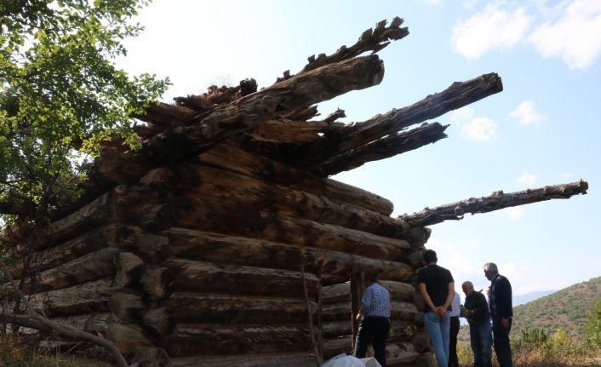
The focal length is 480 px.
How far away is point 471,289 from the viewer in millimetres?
8977

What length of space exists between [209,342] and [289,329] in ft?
4.98

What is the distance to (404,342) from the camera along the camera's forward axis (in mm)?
9953

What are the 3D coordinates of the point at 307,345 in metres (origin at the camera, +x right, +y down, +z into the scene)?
(0.11, 2.45, 7.34)

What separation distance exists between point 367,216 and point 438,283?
2.42 m

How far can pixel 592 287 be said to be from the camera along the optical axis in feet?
199

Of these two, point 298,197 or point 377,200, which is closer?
point 298,197

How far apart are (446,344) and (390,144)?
3226 millimetres

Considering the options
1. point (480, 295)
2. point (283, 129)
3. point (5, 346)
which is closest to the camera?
point (5, 346)

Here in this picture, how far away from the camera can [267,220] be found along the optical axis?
23.7 ft

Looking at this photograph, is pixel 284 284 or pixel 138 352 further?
pixel 284 284

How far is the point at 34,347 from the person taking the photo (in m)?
5.46

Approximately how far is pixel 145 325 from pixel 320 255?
10.6 feet

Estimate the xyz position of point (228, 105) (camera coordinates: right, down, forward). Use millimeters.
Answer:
(-847, -923, 5711)

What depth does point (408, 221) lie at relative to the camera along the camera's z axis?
11.1 metres

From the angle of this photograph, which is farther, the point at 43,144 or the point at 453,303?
the point at 453,303

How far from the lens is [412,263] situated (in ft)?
35.2

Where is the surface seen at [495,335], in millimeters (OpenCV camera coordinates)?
(3268, 2535, 8109)

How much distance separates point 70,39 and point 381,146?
4621mm

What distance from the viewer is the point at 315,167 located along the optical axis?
8.19 meters

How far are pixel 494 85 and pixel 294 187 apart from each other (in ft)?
11.4

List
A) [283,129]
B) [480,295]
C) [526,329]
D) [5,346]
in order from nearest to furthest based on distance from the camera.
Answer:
[5,346]
[283,129]
[480,295]
[526,329]

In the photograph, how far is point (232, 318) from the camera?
639 cm
